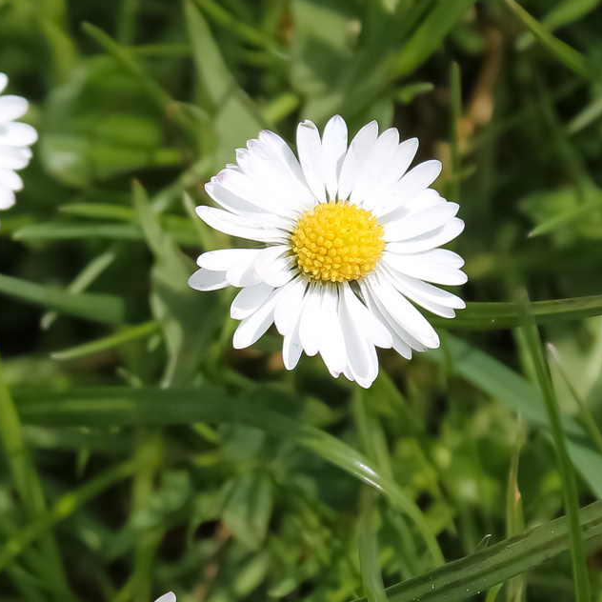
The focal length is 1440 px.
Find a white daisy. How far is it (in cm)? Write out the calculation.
Pixel: (333, 245)
Opposite edges: (217, 174), (451, 316)
Size in the image = √((451 − 217)² + (316 − 174)²) = 274 px
True size ≈ 2.4 cm
Distance from the camera = focal length × true size / size in the image = 1440 × 2.4 / 274 = 12.6 cm
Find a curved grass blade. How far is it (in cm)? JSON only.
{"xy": [514, 552], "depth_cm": 11.8}
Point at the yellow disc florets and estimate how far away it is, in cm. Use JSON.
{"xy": [337, 242], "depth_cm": 12.3}
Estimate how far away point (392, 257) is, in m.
0.125
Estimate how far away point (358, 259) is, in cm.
12.3
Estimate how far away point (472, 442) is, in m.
0.146
